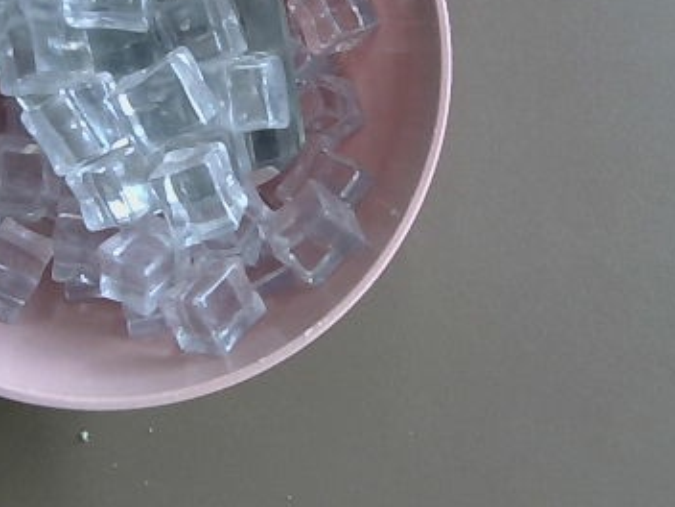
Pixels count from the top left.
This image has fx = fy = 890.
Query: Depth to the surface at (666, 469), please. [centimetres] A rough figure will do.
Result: approximately 39 cm
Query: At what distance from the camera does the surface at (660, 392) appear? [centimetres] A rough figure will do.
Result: approximately 38 cm
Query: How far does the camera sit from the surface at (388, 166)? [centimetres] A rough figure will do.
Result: approximately 29 cm
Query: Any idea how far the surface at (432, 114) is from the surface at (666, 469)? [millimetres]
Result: approximately 208 mm
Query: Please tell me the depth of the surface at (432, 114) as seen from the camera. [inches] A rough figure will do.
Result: approximately 10 in
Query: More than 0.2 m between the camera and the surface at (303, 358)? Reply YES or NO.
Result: YES
